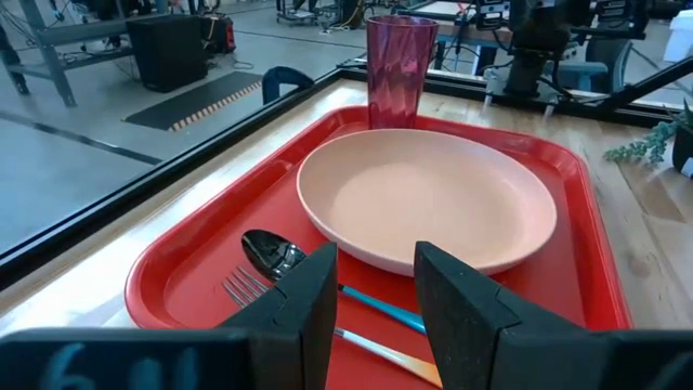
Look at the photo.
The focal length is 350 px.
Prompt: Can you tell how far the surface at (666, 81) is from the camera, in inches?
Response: It's 22.1 in away.

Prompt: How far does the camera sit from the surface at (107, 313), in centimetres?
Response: I'd say 25.5 cm.

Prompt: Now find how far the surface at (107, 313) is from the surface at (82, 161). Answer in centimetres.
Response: Looks like 226.1 cm.

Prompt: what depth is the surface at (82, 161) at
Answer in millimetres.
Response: Its depth is about 2025 mm.

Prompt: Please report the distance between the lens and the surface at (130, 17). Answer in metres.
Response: That's 3.020 m.

